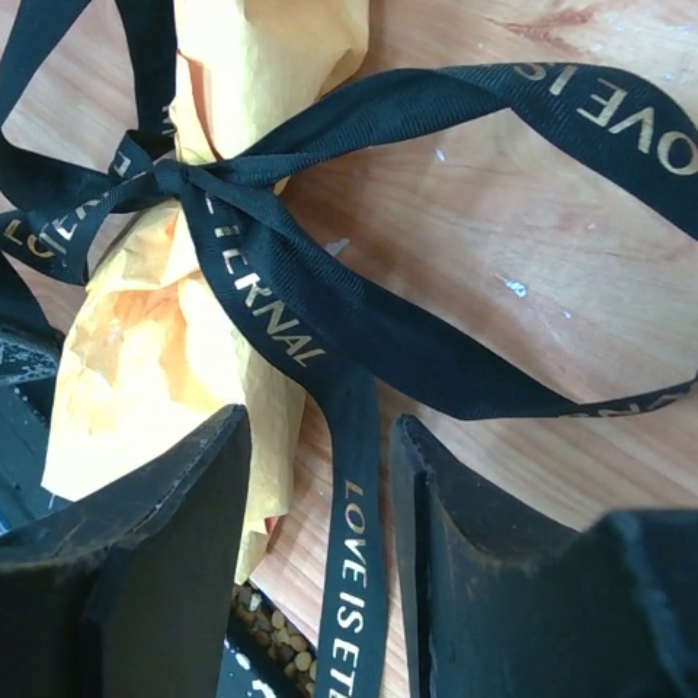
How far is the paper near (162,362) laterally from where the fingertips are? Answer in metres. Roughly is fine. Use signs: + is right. -0.05
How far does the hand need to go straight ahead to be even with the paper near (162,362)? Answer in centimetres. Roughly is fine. 3
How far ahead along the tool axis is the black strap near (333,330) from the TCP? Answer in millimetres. 23
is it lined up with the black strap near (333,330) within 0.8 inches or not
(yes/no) Yes.
